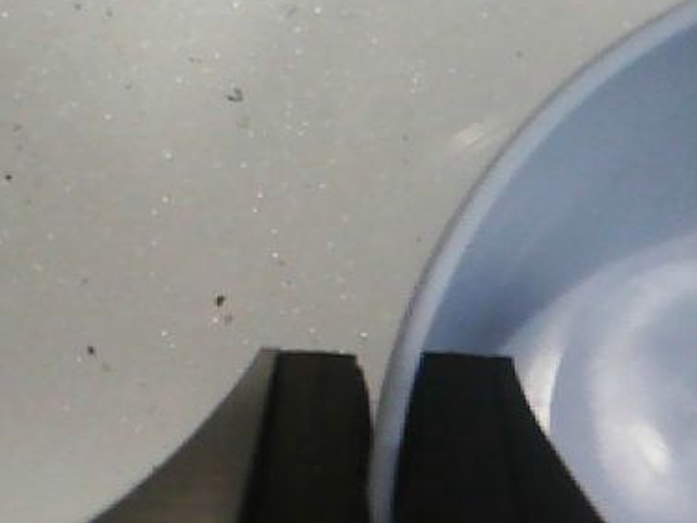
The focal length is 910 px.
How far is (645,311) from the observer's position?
6.30 inches

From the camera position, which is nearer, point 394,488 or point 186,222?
point 394,488

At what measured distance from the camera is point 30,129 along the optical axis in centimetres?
16.5

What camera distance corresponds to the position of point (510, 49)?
167 mm

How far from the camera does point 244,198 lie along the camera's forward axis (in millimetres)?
167

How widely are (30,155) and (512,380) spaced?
0.099 metres

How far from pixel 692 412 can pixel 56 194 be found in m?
0.120

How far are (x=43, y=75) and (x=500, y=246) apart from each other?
0.088m

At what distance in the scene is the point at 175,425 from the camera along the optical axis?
168mm

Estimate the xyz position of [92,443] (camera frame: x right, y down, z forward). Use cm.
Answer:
(-4.6, 3.2, 16.8)

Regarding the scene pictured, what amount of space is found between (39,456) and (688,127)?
124 millimetres

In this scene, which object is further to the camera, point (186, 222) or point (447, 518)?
point (186, 222)

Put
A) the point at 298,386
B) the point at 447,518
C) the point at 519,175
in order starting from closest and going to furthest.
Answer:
the point at 447,518, the point at 298,386, the point at 519,175

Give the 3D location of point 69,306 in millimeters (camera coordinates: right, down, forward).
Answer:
(-50, 8, 167)

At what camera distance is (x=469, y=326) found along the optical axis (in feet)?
0.472

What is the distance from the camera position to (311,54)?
16.6 cm

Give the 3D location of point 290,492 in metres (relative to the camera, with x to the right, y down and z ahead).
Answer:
(-0.005, 0.022, 0.088)

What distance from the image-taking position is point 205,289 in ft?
0.549

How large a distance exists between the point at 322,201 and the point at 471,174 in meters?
0.028

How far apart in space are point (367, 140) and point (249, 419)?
0.080m

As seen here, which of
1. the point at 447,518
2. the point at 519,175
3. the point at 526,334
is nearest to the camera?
the point at 447,518

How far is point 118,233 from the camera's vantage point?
0.166 meters

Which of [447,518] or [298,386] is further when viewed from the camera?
[298,386]
